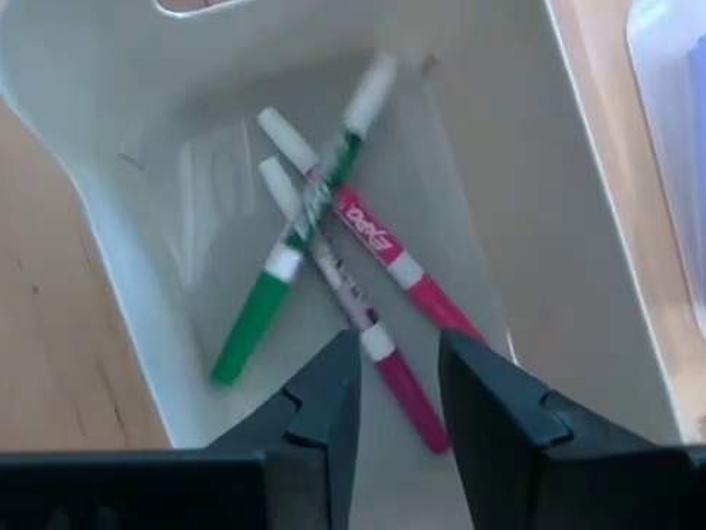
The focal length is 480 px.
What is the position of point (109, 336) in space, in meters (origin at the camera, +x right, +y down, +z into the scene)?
(-0.095, 0.028, 0.187)

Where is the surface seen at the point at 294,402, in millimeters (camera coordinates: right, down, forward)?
(-8, 20, 70)

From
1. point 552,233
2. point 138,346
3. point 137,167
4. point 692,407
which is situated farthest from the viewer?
point 692,407

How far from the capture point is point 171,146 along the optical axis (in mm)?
186

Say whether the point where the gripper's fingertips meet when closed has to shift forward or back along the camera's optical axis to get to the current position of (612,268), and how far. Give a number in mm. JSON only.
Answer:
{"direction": "forward", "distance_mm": 25}

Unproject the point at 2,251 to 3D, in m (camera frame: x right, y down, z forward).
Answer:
(-0.134, -0.005, 0.182)

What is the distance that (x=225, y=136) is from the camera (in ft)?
0.618

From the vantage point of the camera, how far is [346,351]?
0.298 ft

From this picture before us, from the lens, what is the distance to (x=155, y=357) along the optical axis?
14.4cm

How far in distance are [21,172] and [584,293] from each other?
20.8cm

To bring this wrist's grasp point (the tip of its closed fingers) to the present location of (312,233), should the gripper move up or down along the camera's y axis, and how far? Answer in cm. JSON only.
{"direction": "up", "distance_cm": 3.1}

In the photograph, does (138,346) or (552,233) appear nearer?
(138,346)

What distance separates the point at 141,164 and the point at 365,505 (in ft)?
0.531

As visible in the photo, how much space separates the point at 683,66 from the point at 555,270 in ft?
0.416

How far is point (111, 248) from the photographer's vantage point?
0.455ft

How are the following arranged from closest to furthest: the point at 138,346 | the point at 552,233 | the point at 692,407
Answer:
the point at 138,346
the point at 552,233
the point at 692,407

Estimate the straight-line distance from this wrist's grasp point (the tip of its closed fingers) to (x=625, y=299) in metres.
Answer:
0.070

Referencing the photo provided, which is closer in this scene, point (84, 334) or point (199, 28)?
point (199, 28)

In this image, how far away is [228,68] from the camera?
0.569ft

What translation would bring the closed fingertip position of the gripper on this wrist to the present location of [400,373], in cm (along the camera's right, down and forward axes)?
(0.7, 2.4, 8.0)

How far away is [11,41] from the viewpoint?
0.363 ft

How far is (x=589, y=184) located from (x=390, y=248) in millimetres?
77

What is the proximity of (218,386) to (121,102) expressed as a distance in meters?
0.107

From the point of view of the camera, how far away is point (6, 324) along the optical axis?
18.3 centimetres

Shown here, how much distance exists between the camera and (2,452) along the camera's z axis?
18.9cm

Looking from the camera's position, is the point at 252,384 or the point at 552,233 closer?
the point at 552,233

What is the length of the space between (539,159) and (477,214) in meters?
0.050
